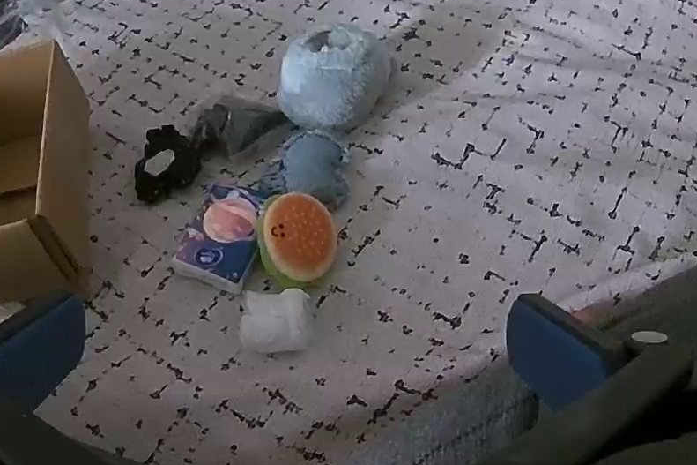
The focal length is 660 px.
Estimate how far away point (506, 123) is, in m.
0.499
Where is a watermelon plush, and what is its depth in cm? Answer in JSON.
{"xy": [299, 236], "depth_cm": 42.3}
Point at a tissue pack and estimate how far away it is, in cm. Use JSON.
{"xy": [218, 248], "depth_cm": 43.6}
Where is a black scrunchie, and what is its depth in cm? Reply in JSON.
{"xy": [162, 164], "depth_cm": 51.4}
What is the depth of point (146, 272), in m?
0.462
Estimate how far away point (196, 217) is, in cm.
45.7
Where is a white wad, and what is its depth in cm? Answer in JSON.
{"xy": [272, 319], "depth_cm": 39.0}
